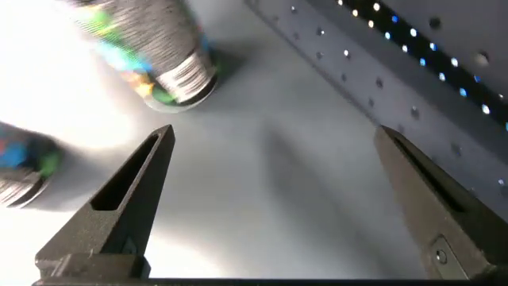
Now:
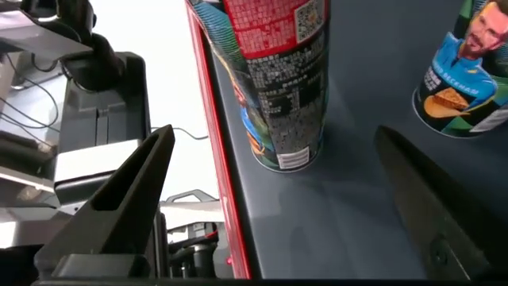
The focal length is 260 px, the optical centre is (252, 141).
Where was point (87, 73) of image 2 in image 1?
out of view
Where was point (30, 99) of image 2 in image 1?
out of view
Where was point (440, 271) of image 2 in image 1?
on the gripper
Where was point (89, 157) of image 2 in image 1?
out of view
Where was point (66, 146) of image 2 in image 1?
out of view
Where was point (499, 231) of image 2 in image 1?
on the gripper
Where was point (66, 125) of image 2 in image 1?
out of view
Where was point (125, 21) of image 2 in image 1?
out of view
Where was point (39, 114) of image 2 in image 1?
out of view
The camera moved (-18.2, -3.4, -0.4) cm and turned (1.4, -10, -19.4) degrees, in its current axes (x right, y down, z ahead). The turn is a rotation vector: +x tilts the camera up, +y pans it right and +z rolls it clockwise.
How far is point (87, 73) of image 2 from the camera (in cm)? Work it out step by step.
Match in image 1: out of view, so can't triangulate
Depth by eye: about 43.3 cm
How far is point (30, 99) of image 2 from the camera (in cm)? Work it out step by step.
Match in image 1: out of view, so can't triangulate
Depth by eye: about 169.1 cm
